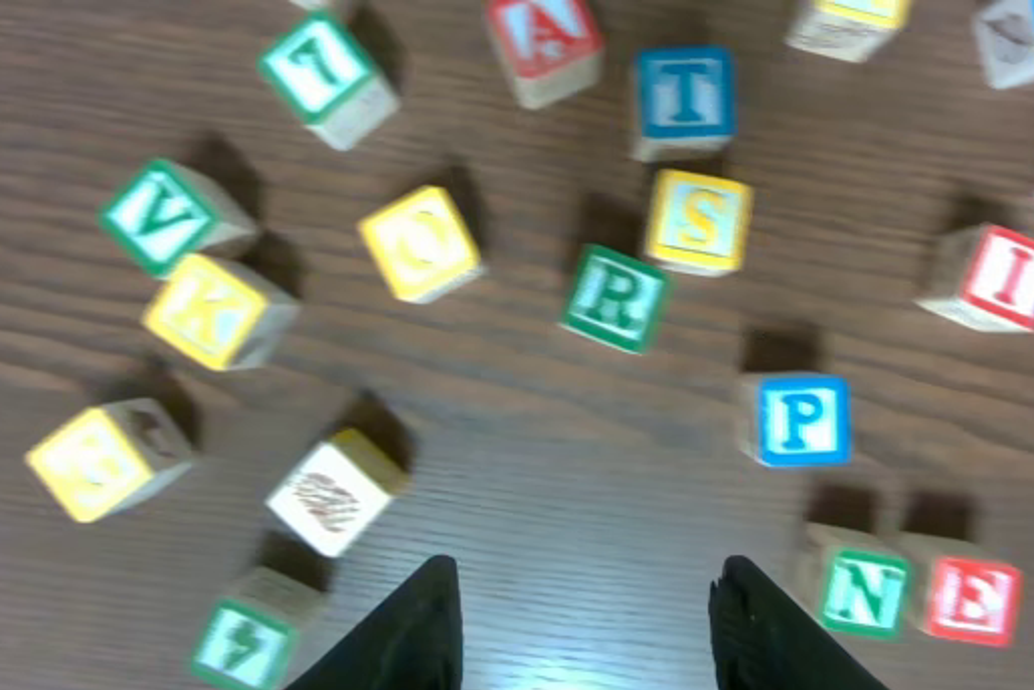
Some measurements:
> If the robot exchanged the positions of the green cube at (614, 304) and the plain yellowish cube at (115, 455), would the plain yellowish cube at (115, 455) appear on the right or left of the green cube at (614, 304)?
right
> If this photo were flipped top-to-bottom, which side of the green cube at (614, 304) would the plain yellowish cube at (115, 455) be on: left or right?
left
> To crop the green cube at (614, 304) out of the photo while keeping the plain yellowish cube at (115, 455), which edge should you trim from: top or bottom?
top
